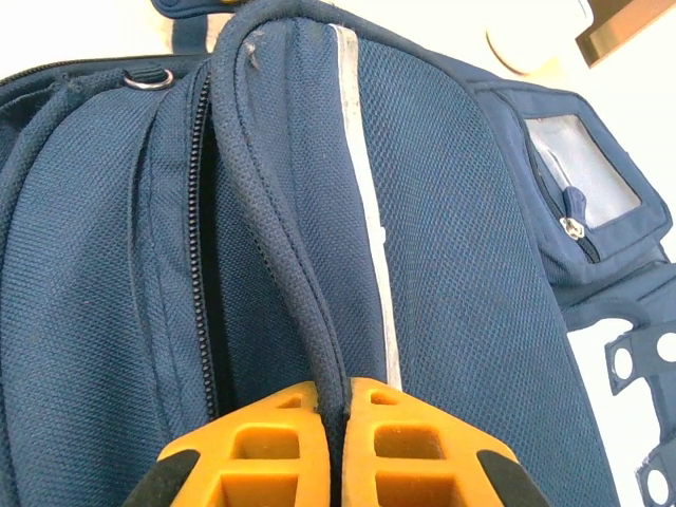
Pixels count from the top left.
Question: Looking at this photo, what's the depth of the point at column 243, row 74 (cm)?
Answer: 8.8

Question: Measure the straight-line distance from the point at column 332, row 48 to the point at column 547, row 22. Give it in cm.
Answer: 38.7

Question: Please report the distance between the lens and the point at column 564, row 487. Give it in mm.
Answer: 145

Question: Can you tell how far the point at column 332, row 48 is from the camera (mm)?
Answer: 112

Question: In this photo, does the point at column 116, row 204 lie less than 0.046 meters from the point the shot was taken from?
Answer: No.

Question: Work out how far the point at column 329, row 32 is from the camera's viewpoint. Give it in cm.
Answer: 11.2

